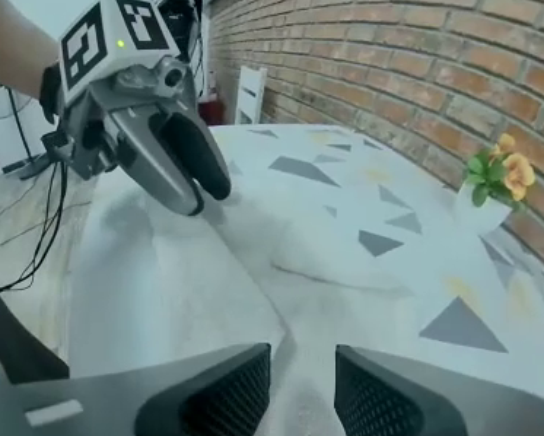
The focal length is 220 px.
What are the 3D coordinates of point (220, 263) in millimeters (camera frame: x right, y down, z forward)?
(-45, 39, 189)

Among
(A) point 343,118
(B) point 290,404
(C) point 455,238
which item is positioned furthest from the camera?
(A) point 343,118

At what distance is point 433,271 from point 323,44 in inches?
30.50

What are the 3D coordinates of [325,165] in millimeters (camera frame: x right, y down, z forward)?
(93, -94, 375)

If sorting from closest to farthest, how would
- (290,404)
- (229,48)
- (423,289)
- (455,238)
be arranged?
(290,404), (423,289), (455,238), (229,48)

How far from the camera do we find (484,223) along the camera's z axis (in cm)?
23.9

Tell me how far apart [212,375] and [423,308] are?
0.186 m

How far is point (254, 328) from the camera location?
0.144 meters

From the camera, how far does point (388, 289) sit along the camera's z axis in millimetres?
177

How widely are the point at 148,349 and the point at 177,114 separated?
0.199 m

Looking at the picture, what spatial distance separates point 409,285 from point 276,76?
104.2 cm

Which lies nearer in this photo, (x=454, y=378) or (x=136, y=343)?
(x=454, y=378)

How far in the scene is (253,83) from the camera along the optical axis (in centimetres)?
100.0

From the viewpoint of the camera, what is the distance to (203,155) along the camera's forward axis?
0.699ft

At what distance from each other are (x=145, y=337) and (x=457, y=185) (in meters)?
0.546

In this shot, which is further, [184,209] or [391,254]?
[391,254]

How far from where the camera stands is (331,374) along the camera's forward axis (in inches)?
4.73

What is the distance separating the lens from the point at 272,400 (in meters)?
0.107

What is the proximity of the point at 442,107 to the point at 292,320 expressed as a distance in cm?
50.2

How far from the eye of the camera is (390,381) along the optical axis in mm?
59

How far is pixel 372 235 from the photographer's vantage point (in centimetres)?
23.6

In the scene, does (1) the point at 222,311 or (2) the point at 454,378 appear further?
(1) the point at 222,311

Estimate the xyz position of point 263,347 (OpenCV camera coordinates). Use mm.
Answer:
(-6, 65, 100)
